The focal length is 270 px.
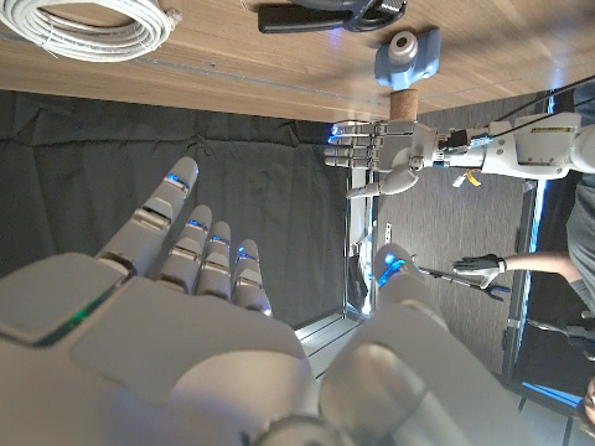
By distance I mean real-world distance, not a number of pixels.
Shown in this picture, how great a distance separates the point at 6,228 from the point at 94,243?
0.580 feet

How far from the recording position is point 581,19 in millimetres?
402

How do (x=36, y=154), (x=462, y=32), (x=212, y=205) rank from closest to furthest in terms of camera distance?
(x=462, y=32) < (x=36, y=154) < (x=212, y=205)

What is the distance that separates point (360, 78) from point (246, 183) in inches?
20.37

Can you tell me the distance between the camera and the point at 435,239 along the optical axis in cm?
212.7

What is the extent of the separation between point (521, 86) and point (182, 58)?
0.781 m

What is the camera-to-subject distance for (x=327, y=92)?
2.154 feet

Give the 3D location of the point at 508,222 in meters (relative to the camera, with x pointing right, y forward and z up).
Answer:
(1.284, 1.865, 0.000)

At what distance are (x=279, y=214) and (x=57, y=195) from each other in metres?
0.712

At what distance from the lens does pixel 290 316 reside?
125.9 cm

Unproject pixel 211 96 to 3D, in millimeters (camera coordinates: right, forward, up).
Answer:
(-198, 607, 265)

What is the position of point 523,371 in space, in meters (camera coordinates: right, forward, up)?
(1.504, 2.027, -0.927)

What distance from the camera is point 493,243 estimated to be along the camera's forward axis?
1929mm

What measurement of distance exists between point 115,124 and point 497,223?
2.125 m

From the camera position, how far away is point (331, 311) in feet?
4.776

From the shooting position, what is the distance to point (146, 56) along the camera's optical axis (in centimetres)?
38.1

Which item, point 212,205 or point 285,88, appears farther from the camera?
point 212,205

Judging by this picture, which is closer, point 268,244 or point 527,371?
point 268,244

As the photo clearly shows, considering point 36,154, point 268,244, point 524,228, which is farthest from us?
point 524,228

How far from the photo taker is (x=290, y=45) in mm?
397

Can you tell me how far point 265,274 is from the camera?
1.119 meters

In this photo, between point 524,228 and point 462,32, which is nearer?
point 462,32

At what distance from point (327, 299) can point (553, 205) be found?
1.384 meters
